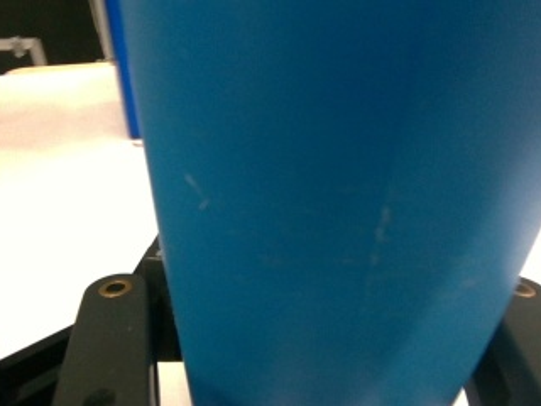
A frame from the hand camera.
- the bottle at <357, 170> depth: 40 millimeters
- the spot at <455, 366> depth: 63 millimeters
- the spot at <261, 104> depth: 38 millimeters
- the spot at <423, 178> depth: 40 millimeters
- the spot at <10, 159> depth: 299 millimeters
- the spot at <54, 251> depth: 224 millimeters
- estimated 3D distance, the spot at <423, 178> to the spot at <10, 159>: 351 millimeters
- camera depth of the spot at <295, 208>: 43 millimeters
